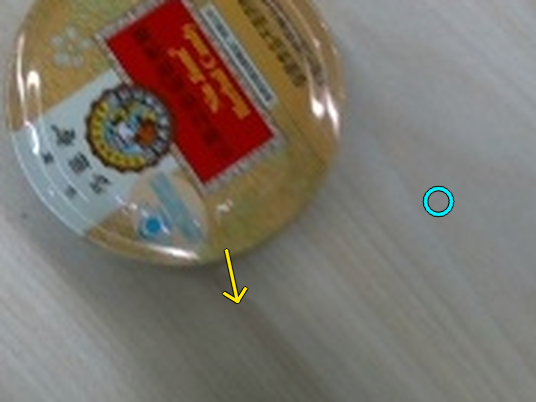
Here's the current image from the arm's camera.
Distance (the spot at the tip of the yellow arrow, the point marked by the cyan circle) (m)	0.06
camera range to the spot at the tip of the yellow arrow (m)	0.15
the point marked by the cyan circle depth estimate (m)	0.16
